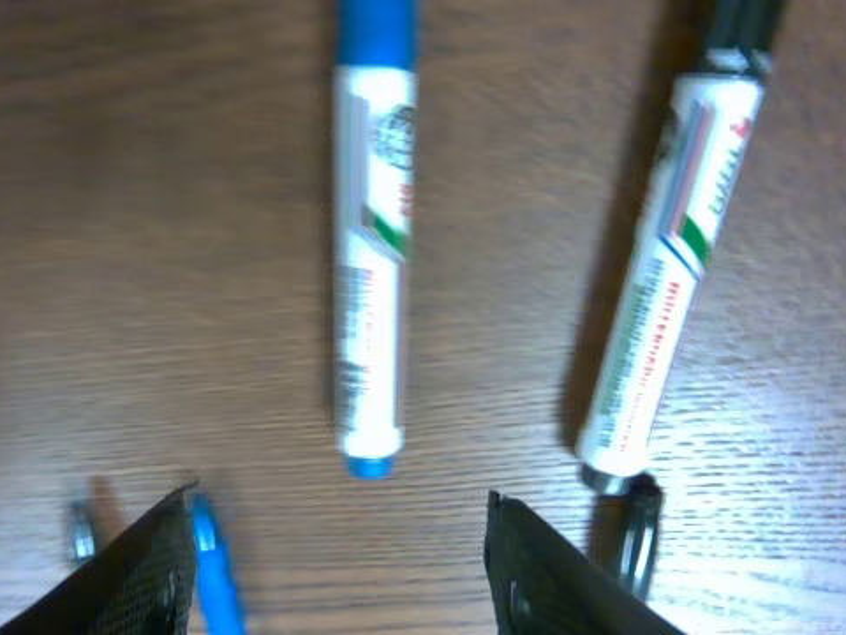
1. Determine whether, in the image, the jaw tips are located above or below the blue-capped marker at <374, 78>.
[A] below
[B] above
[A]
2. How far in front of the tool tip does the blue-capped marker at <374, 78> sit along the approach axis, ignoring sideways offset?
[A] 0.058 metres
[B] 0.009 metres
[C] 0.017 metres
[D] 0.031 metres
[A]
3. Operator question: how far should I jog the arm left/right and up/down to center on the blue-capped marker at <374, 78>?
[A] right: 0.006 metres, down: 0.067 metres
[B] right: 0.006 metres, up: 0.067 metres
[B]
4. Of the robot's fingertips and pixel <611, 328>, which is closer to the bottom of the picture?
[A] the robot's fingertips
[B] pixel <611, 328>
[A]
